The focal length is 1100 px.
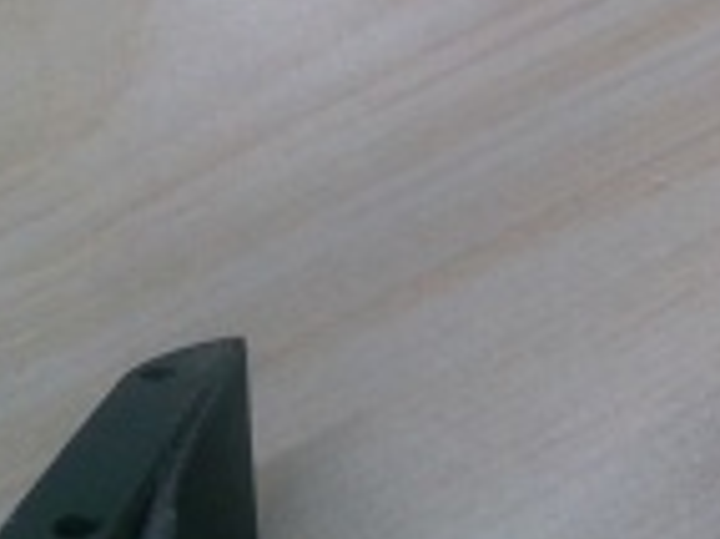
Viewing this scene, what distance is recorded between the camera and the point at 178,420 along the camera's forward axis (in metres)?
0.081

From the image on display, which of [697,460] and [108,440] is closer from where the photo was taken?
[108,440]

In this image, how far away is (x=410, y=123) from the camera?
0.144 metres

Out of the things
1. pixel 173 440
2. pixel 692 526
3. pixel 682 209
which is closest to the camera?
pixel 173 440

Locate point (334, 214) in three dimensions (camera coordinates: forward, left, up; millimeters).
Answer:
(136, 3, 7)

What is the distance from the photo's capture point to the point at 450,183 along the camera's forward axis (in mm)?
138

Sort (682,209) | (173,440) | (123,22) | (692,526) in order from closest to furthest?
(173,440) < (692,526) < (682,209) < (123,22)

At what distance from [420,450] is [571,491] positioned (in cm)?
1.7

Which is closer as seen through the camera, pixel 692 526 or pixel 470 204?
pixel 692 526

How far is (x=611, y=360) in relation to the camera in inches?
4.81

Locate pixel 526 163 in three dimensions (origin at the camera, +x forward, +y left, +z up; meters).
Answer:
(0.139, -0.021, 0.013)

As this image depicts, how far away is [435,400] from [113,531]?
5.8 cm

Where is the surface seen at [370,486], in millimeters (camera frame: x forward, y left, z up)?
(115, -1, -23)

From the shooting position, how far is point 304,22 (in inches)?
6.12

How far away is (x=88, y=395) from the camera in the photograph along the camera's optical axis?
0.123 meters

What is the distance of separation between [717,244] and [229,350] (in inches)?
2.63

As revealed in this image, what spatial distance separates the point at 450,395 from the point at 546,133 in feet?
0.132

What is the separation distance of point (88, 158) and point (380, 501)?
0.060 m

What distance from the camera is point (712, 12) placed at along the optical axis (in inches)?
6.02

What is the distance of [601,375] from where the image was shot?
0.397 feet

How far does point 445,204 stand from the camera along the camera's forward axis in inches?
5.35

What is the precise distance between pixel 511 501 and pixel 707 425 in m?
0.024

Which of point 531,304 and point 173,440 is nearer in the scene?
point 173,440
